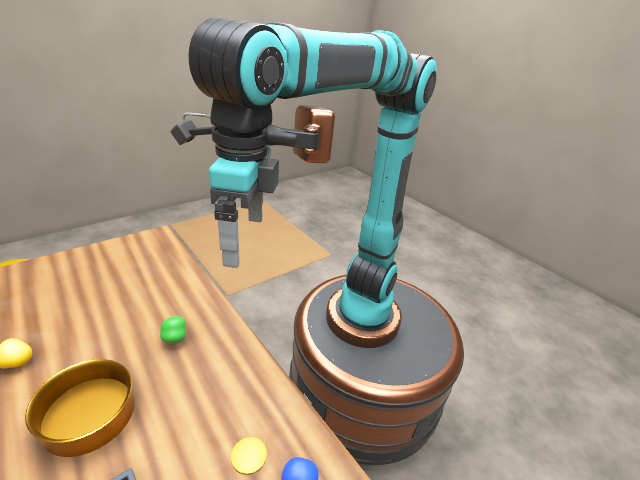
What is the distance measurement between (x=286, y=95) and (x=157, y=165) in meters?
2.331

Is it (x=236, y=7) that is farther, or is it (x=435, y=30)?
(x=435, y=30)

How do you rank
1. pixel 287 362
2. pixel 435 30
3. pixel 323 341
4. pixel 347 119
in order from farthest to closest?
pixel 347 119 > pixel 435 30 > pixel 287 362 > pixel 323 341

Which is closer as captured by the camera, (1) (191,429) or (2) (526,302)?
(1) (191,429)

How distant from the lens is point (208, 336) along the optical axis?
0.731 m

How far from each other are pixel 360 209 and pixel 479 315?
1260 mm

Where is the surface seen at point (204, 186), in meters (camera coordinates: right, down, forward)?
(-0.878, -0.407, 2.822)

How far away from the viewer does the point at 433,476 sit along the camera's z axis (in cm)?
131.3

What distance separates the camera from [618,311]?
2.178 metres

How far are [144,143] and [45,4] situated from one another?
0.817 m

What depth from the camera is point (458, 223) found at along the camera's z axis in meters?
2.913

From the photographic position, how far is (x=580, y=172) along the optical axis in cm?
217.4

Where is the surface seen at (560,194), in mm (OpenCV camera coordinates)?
(1484, -281, 2291)

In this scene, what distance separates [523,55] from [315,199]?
1.687 metres

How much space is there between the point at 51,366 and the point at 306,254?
176.8cm

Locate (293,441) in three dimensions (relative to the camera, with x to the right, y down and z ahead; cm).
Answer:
(-4.1, 31.1, 57.4)

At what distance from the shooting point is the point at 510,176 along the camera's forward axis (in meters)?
2.500

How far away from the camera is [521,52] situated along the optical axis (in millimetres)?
2242

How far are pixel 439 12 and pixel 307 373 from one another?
2578 mm

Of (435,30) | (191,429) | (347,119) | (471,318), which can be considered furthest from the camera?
(347,119)

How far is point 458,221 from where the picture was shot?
9.565 feet

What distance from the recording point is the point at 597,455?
4.698 ft

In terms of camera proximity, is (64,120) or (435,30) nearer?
(64,120)
